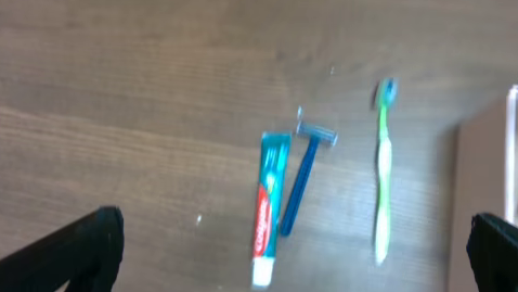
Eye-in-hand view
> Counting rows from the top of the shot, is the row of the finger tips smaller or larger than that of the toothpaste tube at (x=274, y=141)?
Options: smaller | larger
larger
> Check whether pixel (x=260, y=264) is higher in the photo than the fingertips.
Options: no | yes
no
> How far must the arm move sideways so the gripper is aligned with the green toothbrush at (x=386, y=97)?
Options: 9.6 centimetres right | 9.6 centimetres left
9.6 centimetres right
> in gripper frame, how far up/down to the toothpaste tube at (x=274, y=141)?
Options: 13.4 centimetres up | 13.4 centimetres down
13.4 centimetres down
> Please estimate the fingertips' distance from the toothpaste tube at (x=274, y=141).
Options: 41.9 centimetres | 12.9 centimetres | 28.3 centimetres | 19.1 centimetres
28.3 centimetres
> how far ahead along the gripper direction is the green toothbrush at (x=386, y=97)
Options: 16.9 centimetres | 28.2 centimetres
28.2 centimetres
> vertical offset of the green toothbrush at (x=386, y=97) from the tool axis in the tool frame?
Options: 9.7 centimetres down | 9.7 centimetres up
9.7 centimetres down
